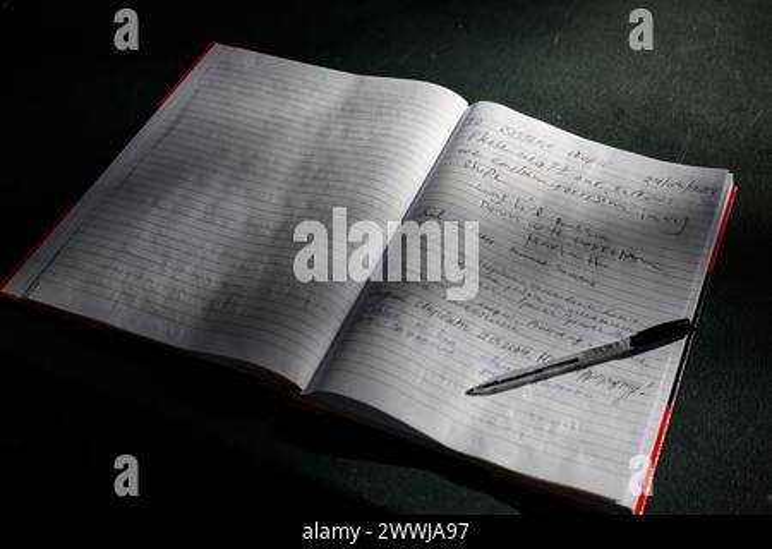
Need the farther of the point at (102, 187) and the point at (258, 440) from the camera.
(A) the point at (258, 440) (B) the point at (102, 187)
B
From the blank lined page at (242, 208), how far is the point at (225, 96)?
(A) 41in (B) 9in (C) 4in (D) 20in
C
Which has the larger depth value, the point at (21, 333) or the point at (225, 96)?
(A) the point at (21, 333) (B) the point at (225, 96)
B
Distance from camera to the ballpoint pen: does it exceed 70in?
(A) No (B) Yes
A
Report the depth value at the blank lined page at (242, 208).
(A) 64in (B) 31in
B
I'd like to know the distance between the ballpoint pen at (587, 357) and the point at (102, 187).
(A) 32in (B) 13in (C) 20in (D) 49in
B
